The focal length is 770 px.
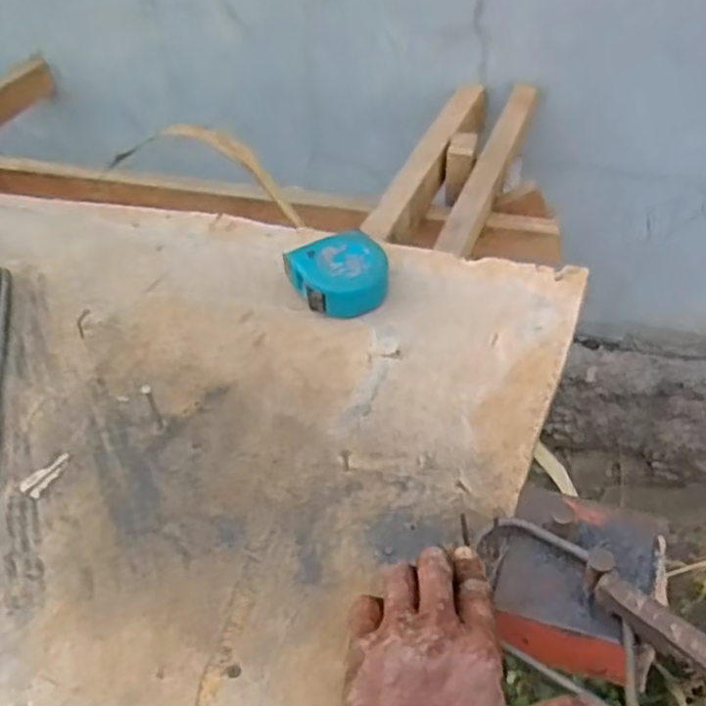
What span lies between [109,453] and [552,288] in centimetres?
39.3

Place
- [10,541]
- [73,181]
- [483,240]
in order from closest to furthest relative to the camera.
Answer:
[10,541], [483,240], [73,181]

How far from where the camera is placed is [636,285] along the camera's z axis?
1.369m

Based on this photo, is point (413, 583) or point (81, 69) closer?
point (413, 583)

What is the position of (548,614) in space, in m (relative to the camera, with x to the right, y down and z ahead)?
(0.120, 0.160, 0.459)

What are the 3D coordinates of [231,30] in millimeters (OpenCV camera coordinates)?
(-192, -511, 1265)

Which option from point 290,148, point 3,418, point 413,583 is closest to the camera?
point 413,583

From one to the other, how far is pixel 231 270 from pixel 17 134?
3.418 ft

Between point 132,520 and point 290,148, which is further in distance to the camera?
point 290,148

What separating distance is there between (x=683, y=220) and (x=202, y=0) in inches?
33.36

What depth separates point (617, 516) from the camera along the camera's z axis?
508 mm

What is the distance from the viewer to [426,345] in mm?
643

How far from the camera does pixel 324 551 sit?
1.666ft

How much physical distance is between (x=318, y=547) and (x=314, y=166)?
968 mm

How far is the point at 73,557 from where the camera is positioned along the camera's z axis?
1.721 feet

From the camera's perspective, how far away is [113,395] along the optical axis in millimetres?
634

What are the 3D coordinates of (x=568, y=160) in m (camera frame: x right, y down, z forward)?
(0.345, -0.307, 1.236)

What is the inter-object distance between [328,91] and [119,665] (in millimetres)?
1021

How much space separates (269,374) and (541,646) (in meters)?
0.300

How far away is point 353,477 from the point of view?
549 millimetres

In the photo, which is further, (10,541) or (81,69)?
(81,69)

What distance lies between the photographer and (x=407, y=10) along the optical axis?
1.158 meters

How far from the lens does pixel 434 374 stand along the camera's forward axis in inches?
24.20
